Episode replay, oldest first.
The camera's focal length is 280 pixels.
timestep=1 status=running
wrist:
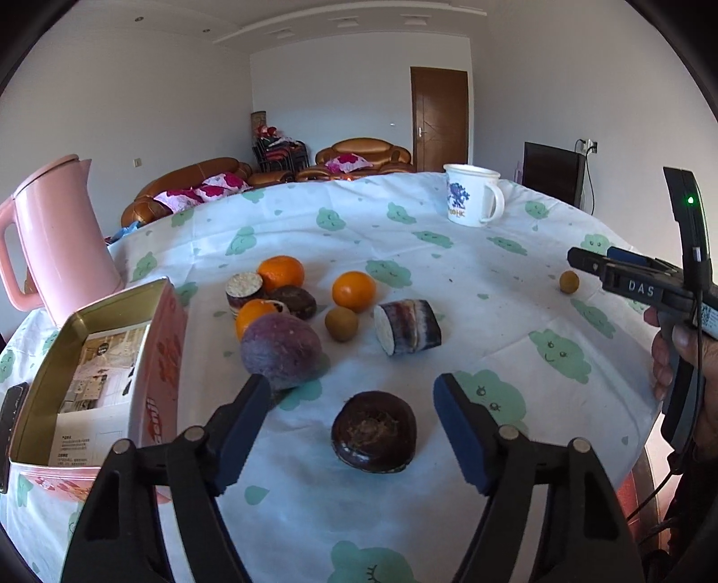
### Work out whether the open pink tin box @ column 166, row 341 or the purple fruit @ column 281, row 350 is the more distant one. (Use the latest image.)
The open pink tin box.

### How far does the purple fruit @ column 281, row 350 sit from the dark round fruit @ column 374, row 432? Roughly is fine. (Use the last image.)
7 cm.

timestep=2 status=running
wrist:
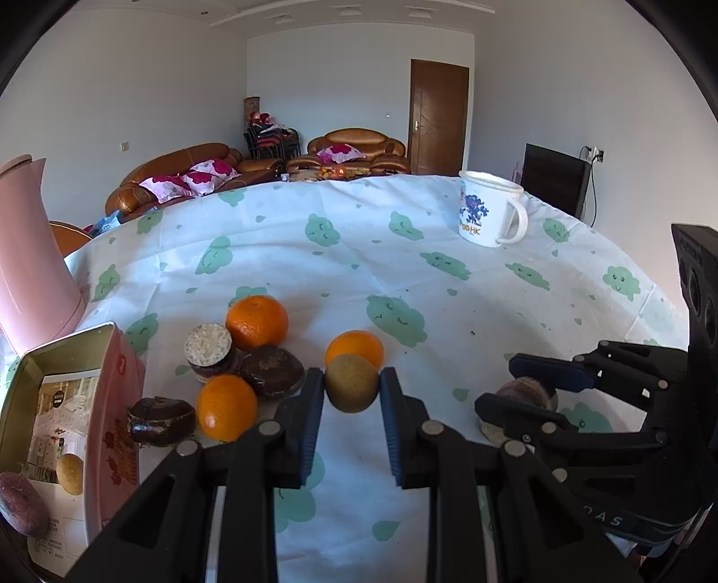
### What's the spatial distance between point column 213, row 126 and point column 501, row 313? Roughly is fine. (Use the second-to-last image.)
407 cm.

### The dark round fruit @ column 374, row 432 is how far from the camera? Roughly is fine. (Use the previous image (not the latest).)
12 cm.

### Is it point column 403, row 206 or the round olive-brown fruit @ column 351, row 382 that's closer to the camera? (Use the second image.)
The round olive-brown fruit @ column 351, row 382.

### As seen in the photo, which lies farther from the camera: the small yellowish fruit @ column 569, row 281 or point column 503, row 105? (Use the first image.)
Point column 503, row 105.

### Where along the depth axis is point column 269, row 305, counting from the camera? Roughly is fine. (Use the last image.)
19 cm.

